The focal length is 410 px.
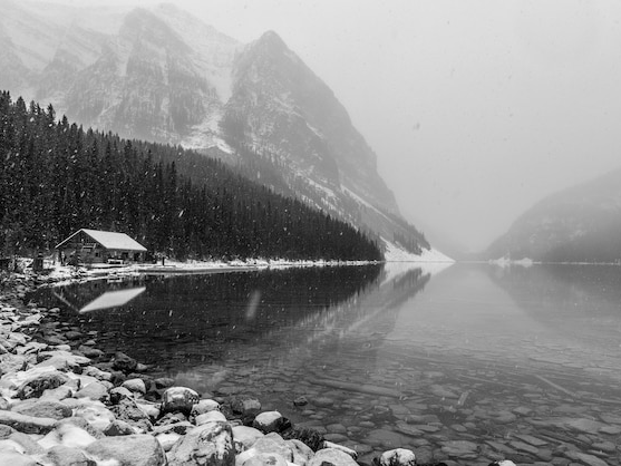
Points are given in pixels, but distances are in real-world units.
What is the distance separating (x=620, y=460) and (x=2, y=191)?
80.3 metres

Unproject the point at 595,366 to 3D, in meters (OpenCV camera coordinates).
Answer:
(11.48, 5.37, 16.75)

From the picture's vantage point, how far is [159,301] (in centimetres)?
3501

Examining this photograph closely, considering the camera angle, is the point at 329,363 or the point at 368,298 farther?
the point at 368,298

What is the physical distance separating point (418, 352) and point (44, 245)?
74.7 m

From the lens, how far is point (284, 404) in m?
11.9

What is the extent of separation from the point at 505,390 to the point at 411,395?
3235mm

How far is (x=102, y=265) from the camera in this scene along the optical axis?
7393 cm

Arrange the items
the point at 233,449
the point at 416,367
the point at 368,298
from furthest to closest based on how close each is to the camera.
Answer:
the point at 368,298, the point at 416,367, the point at 233,449

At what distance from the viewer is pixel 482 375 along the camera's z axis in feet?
50.1

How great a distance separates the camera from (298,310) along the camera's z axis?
31.2 meters

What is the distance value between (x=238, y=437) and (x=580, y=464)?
7.06 m

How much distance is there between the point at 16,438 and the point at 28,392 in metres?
3.85

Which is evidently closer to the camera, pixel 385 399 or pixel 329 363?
pixel 385 399

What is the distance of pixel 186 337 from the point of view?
68.2 feet

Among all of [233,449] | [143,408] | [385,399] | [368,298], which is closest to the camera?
[233,449]

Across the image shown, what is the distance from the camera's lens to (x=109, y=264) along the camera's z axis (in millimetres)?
76685

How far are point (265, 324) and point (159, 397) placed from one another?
43.2ft

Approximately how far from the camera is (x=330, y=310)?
31492 mm

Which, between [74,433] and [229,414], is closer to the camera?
[74,433]

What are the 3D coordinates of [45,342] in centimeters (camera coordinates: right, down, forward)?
(-1117, 463, 1738)

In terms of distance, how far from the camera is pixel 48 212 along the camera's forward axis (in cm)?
7388

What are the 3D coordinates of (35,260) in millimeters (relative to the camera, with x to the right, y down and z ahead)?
(-37247, 3727, 55811)
